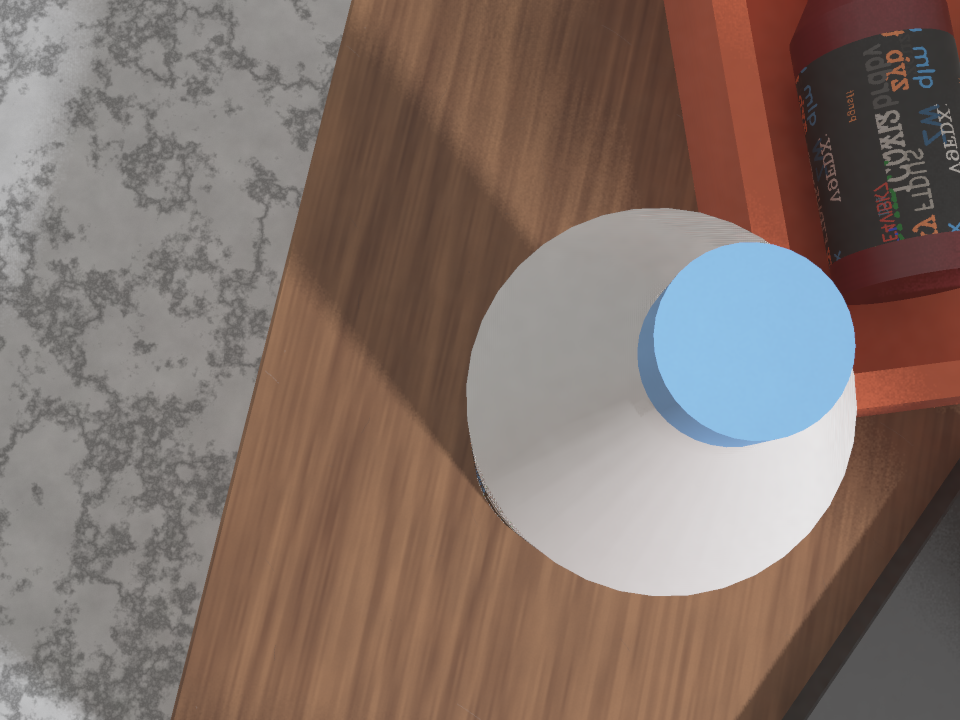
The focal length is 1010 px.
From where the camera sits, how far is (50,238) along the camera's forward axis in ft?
3.590

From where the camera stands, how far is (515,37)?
0.487 m

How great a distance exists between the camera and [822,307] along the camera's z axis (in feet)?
0.497

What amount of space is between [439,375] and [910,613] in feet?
0.741

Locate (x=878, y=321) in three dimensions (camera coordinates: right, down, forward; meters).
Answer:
(0.182, -0.018, 0.464)

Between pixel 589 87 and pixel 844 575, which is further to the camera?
pixel 589 87

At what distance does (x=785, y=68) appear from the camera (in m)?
0.482

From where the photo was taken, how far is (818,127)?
0.434m

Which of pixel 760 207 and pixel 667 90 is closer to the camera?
pixel 760 207

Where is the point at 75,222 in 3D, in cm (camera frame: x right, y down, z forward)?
(-43.7, -14.9, 109.7)

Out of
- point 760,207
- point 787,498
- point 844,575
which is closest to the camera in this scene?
point 787,498

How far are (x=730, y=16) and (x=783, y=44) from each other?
3.43 inches

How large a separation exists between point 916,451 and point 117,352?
2.789ft

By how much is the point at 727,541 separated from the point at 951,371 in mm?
229

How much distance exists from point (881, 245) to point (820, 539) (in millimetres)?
134

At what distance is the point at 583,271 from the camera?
206 millimetres

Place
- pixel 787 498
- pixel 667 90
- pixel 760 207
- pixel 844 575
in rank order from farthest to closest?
pixel 667 90 > pixel 844 575 > pixel 760 207 > pixel 787 498

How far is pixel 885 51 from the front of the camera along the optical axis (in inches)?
16.30

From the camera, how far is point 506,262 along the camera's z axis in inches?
18.56

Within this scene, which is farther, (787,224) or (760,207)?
(787,224)

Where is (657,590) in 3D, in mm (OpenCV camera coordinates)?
(38, 50, 220)

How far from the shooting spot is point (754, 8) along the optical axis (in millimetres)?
486

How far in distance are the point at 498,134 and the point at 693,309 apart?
344 millimetres
